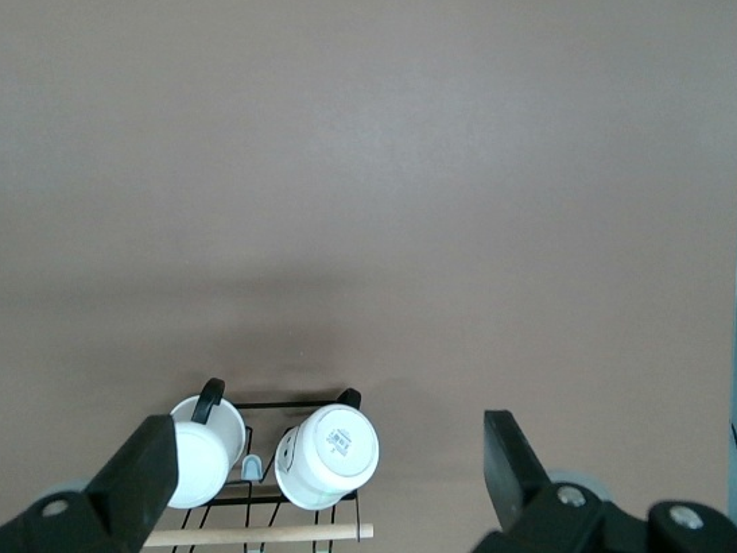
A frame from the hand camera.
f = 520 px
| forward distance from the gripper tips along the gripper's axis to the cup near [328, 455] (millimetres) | 344 |
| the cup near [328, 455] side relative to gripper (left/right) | left |
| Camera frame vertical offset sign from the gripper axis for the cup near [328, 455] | down |
